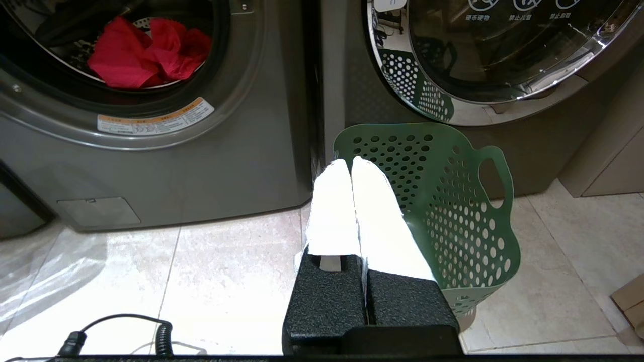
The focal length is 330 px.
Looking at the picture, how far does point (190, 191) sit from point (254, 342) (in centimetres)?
37.9

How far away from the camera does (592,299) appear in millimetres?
735

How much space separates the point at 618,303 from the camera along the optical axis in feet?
2.354

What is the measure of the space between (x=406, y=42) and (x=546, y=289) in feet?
2.137

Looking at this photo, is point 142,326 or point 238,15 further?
point 142,326

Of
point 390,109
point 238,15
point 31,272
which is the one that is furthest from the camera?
point 31,272

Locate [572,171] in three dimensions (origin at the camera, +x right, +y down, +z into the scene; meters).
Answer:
(0.718, -0.026, 0.927)

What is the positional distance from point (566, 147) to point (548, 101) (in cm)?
20.2

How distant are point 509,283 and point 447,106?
0.452m

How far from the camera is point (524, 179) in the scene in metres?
0.866

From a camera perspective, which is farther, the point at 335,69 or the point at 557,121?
the point at 557,121

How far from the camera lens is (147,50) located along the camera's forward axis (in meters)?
0.694

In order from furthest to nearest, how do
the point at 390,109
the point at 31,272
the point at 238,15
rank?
1. the point at 31,272
2. the point at 390,109
3. the point at 238,15

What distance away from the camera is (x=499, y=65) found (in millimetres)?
616

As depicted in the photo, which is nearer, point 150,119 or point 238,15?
point 238,15

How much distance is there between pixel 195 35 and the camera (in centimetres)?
69.3

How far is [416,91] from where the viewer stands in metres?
0.628

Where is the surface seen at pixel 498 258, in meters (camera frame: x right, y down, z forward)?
(0.294, 0.131, 0.541)

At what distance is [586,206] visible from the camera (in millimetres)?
912

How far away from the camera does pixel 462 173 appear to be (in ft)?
2.197

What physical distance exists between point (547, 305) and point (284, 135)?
0.707 meters

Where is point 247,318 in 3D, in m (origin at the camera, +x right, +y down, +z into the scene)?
(-0.168, 0.306, 0.719)

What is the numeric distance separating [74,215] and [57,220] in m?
0.153
